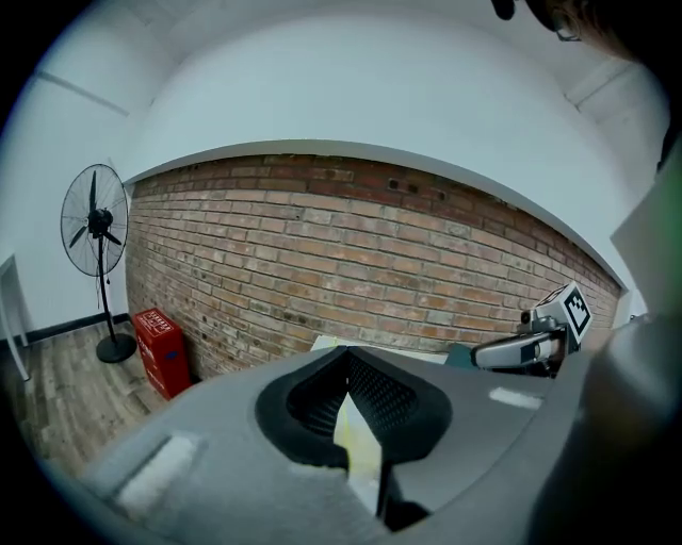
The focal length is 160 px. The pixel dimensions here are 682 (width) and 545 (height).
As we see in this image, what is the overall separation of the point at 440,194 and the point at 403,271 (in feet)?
1.108

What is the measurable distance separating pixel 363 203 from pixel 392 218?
0.389ft

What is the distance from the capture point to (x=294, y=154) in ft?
1.878

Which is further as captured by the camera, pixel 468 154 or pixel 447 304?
pixel 447 304

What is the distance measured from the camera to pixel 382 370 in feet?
0.219

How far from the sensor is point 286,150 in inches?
19.88

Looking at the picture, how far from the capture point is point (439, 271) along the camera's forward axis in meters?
0.549

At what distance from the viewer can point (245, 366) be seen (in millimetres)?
686

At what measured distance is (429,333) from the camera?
0.568 metres

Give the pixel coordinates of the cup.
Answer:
[357, 448]

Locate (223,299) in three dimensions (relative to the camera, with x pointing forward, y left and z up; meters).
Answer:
(0.664, 0.571, -0.139)

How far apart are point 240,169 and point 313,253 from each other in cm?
55.2

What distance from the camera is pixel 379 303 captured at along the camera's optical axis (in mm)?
583

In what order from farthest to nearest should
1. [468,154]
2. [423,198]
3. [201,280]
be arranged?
[201,280] > [423,198] > [468,154]

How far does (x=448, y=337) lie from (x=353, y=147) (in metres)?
0.792

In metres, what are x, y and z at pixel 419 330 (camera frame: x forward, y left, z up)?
(0.572, -0.302, -0.235)

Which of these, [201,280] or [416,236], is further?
[201,280]

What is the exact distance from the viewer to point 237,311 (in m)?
0.658
